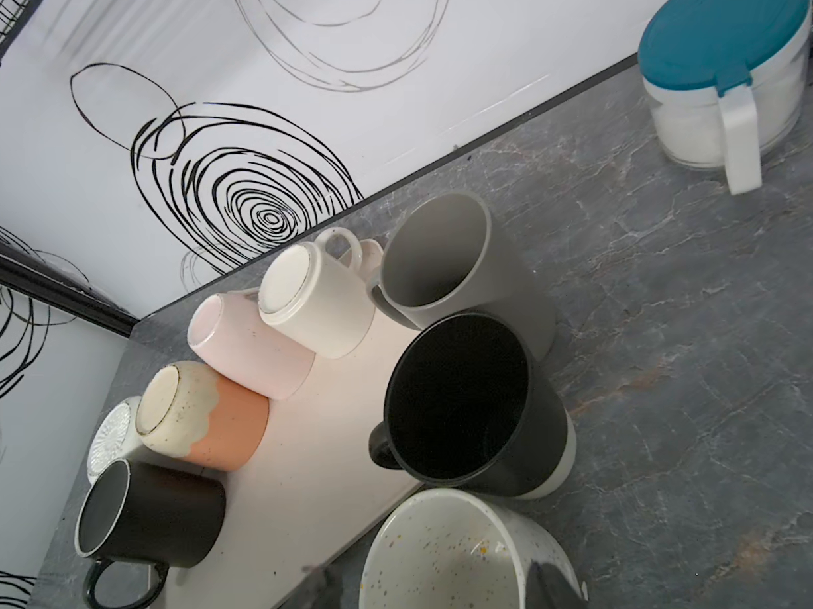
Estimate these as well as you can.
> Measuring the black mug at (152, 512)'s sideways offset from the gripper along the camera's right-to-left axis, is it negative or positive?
Positive
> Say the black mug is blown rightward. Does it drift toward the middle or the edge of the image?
The middle
